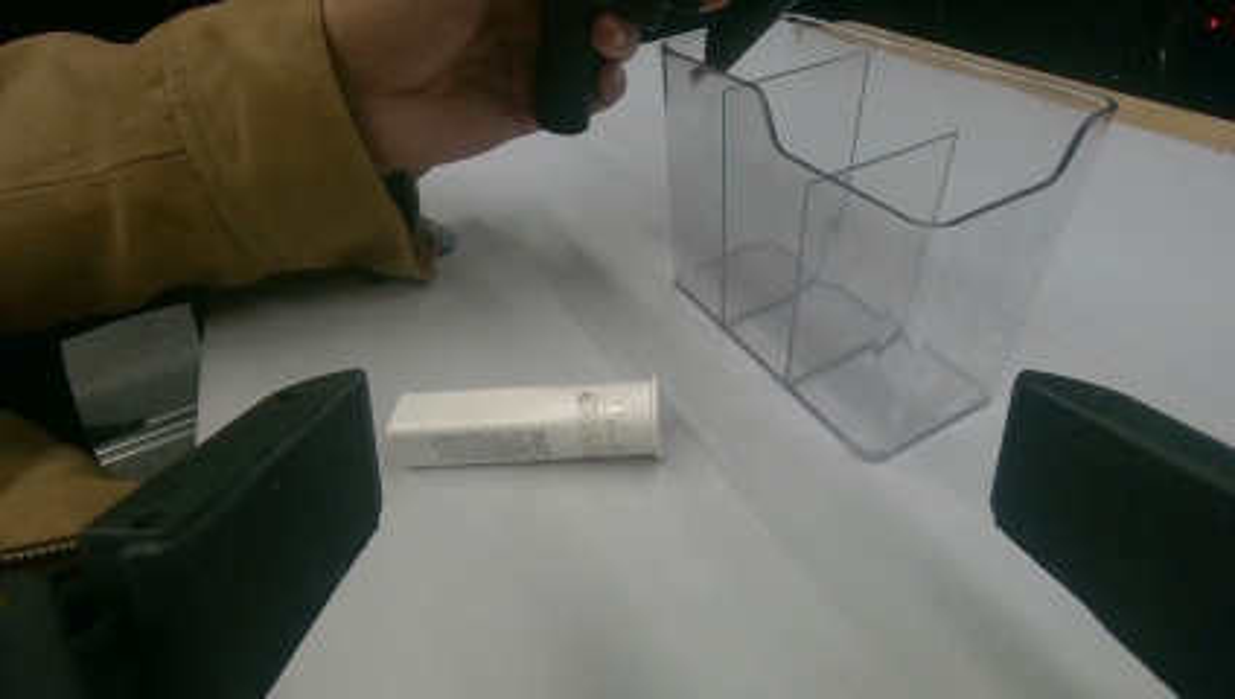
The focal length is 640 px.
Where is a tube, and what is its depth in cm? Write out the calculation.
Pixel: (525, 426)
Opposite edges: (387, 432), (655, 418)
Apparent size = sqrt((655 - 387)^2 + (432 - 418)^2) = 268 px
True size ≈ 8.6 cm
Distance from the camera = focal length * true size / apparent size = 640 * 8.6 / 268 = 20.5 cm
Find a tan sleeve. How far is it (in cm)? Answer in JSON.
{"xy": [176, 161], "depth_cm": 24.2}
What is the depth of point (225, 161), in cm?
24.3
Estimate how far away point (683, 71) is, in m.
0.213
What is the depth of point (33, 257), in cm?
24.6
